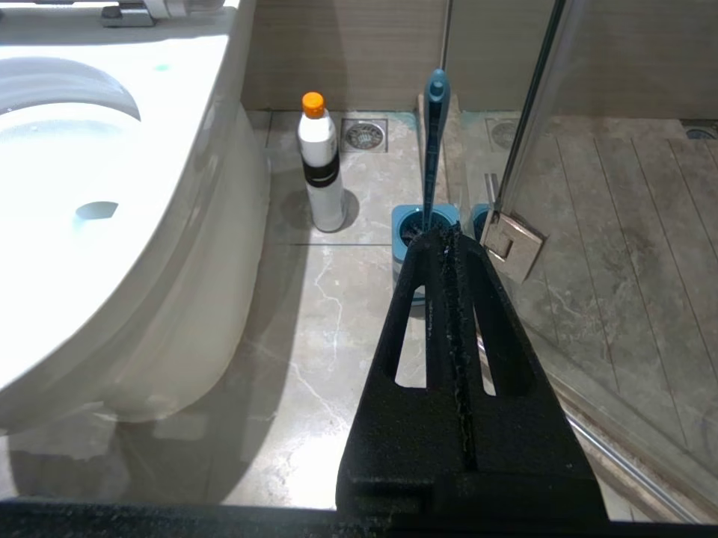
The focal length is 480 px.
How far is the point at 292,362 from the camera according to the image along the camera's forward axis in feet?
2.406

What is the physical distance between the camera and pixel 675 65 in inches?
11.13

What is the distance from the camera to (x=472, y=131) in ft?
2.781

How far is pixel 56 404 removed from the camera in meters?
0.403

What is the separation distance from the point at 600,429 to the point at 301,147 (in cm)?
55.4

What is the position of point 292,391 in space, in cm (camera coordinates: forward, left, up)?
(71.4, 9.6, -17.9)

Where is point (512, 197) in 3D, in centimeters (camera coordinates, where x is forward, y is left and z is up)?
(44.3, -14.5, 6.8)

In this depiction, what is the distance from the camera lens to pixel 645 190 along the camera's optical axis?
348mm

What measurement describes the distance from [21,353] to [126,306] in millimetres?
76

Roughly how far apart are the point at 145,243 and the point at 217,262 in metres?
0.278

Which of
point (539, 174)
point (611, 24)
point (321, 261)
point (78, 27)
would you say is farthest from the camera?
point (321, 261)

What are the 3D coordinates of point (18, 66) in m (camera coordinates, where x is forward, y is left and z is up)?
(0.552, 0.372, 0.223)

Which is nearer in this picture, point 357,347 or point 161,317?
point 161,317

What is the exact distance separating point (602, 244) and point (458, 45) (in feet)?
1.657

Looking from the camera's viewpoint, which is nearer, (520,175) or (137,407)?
(520,175)

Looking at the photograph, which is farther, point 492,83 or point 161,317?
point 492,83

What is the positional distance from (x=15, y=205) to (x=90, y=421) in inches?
12.76

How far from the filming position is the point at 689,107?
29.4cm

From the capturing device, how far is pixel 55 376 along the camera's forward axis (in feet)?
1.218

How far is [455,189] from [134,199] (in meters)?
0.531

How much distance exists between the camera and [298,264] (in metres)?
0.811

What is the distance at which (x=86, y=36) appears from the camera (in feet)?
1.816

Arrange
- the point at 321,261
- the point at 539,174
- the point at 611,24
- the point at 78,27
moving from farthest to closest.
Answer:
the point at 321,261
the point at 78,27
the point at 539,174
the point at 611,24
